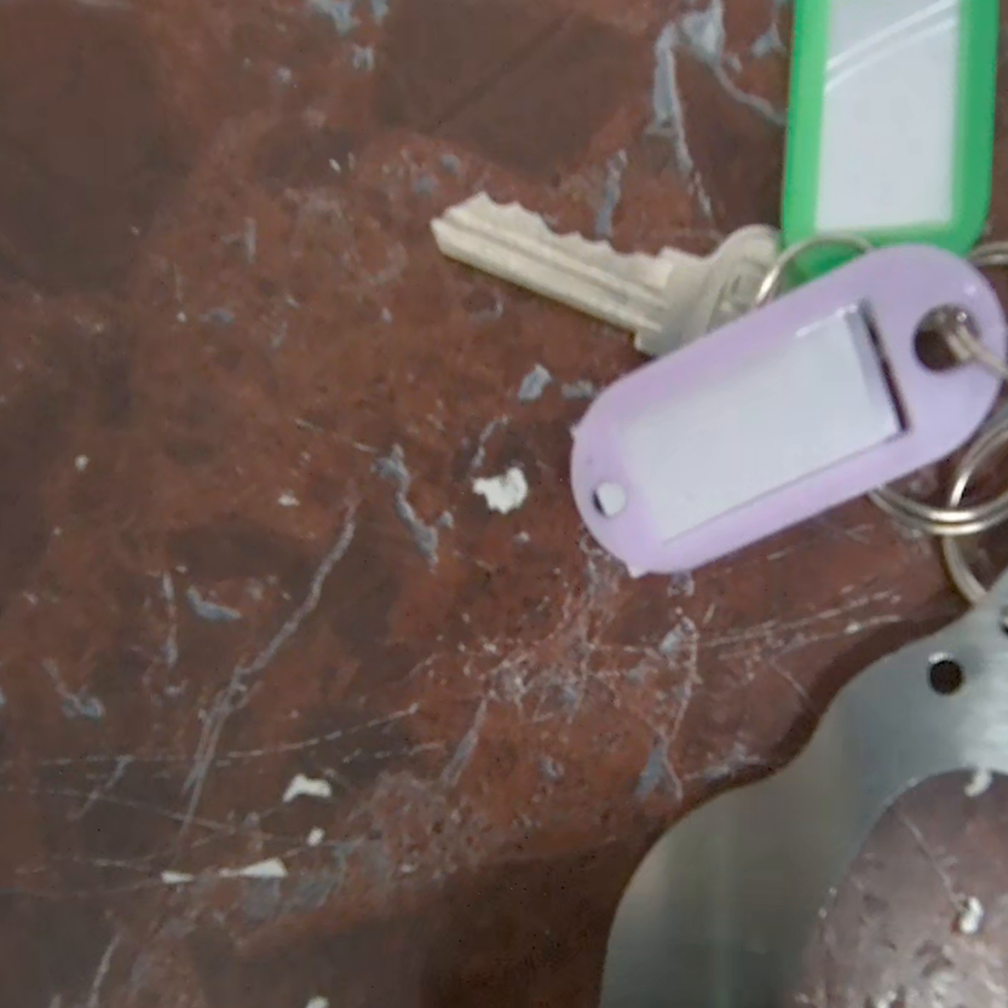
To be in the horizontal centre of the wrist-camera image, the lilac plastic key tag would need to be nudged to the left.
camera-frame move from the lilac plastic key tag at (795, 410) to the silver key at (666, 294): 1.3 centimeters to the left, 1.5 centimeters up and 0.9 centimeters forward
